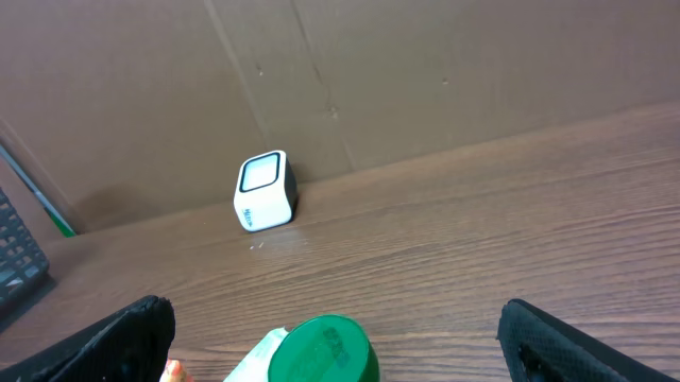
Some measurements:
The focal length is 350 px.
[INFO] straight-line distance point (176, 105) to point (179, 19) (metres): 0.157
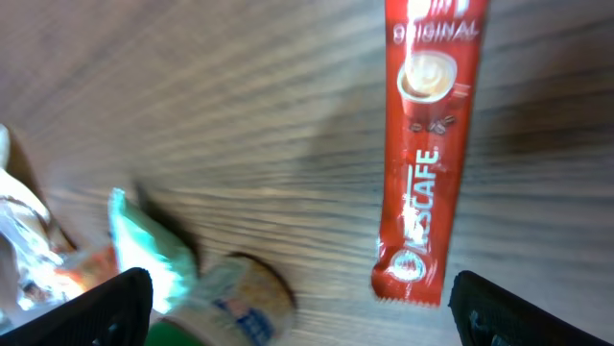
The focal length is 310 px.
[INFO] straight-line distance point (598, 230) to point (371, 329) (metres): 0.121
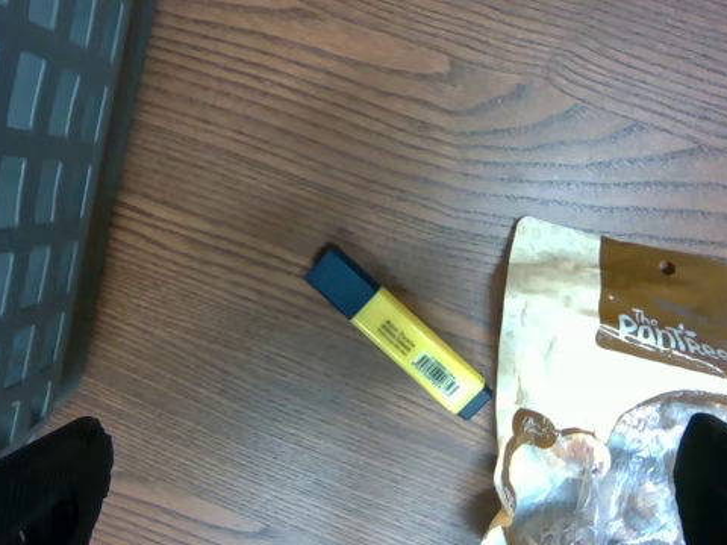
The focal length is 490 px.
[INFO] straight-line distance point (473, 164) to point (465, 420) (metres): 0.140
